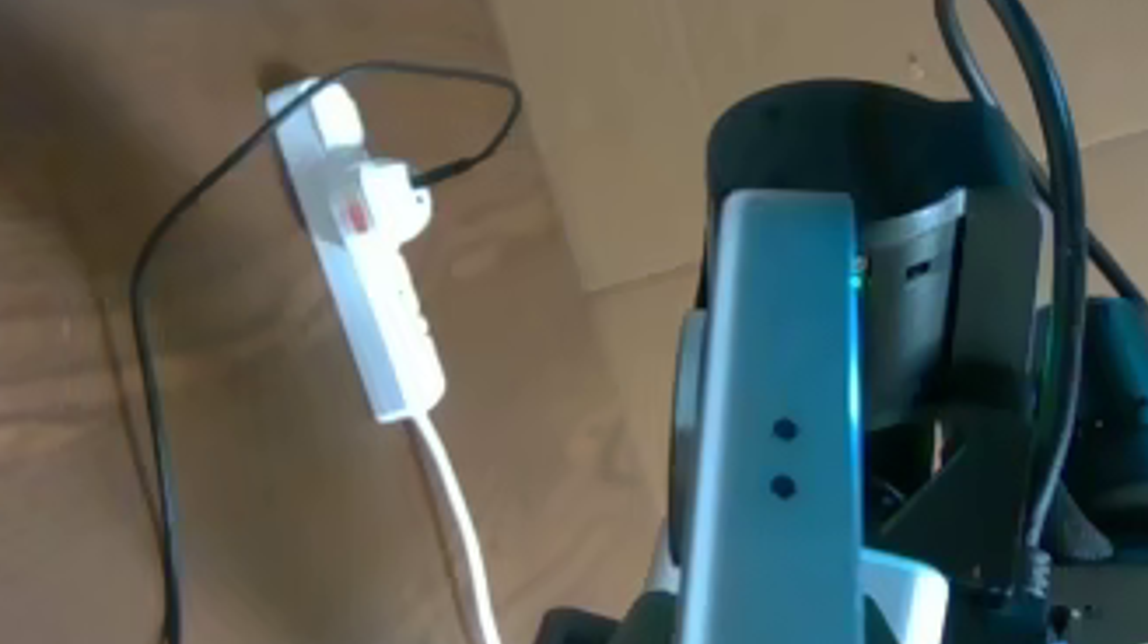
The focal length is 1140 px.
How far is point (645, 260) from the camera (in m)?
1.11
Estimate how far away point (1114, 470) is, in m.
0.27
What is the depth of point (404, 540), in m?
0.68
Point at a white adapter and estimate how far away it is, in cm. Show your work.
Pixel: (362, 201)
Edge pixels: (322, 88), (437, 400)
Apparent size = √((437 − 322)² + (400 − 88)²) = 333 px
Physical size ≈ 20.2 cm
Depth = focal length × physical size ÷ apparent size = 1140 × 20.2 ÷ 333 = 69.2 cm
